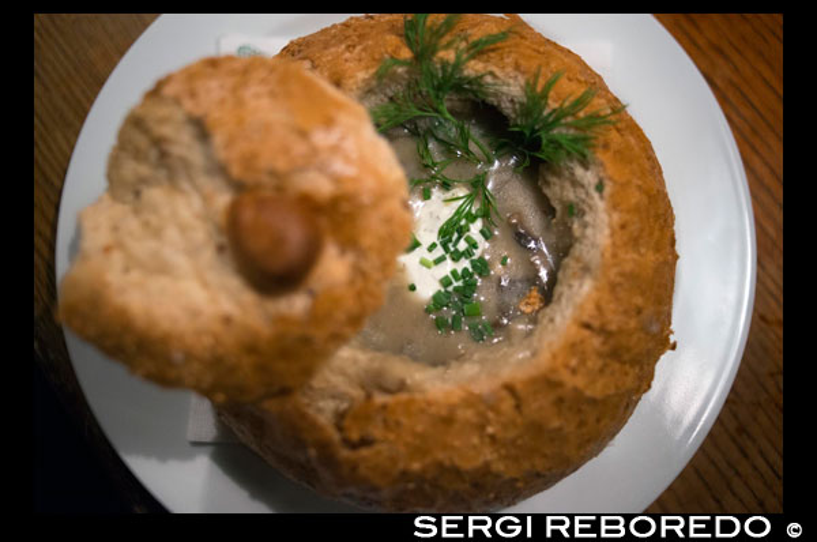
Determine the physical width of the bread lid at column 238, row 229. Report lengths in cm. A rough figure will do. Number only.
9
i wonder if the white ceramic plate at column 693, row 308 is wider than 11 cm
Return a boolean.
true
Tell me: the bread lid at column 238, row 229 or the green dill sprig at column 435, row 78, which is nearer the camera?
bread lid
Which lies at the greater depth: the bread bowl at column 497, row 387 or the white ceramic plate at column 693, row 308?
white ceramic plate
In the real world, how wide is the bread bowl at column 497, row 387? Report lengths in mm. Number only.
163
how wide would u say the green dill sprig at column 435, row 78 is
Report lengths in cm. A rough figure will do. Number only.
4
